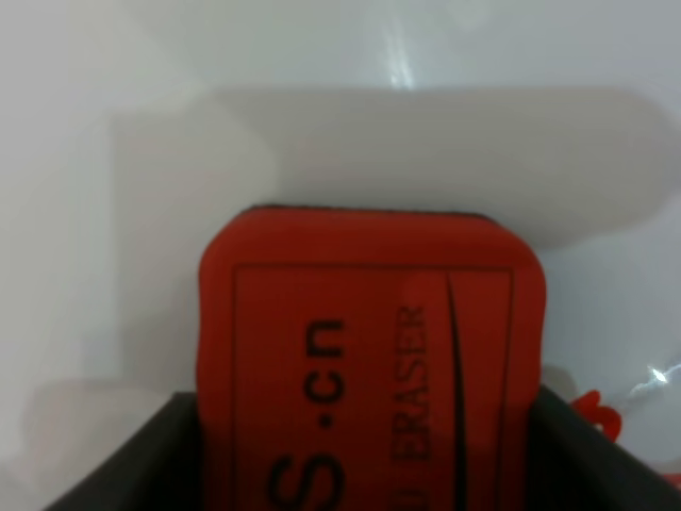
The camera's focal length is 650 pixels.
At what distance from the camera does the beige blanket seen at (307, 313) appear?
I don't see any beige blanket in this image.
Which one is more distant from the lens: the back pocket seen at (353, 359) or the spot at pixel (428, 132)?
This image doesn't seem to have a back pocket in it.
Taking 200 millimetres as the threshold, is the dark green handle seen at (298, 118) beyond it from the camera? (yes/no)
I don't see a dark green handle.
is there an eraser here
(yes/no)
yes
